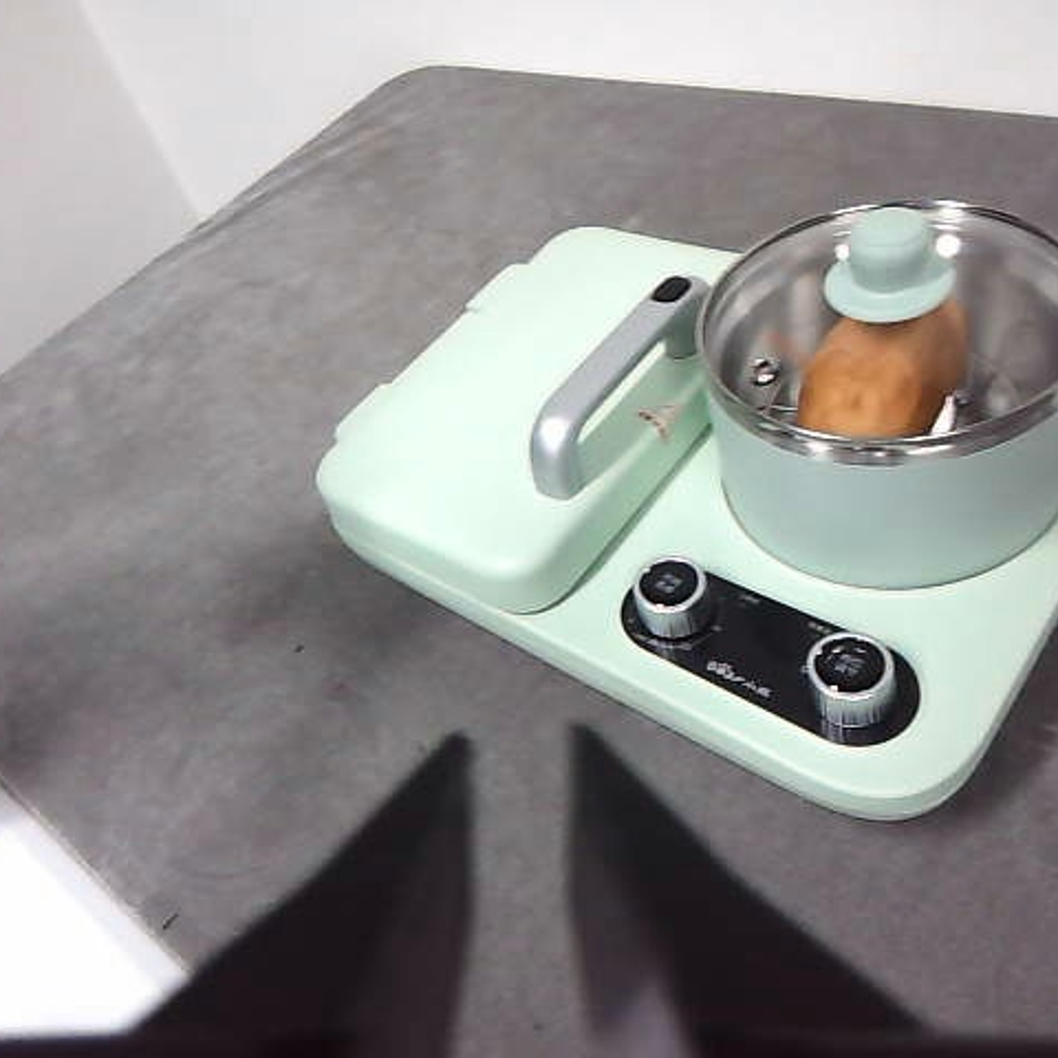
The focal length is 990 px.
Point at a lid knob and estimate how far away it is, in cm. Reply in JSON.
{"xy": [891, 276], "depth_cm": 39.0}
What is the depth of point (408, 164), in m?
0.936
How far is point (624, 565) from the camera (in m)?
0.479
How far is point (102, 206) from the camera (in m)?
1.536
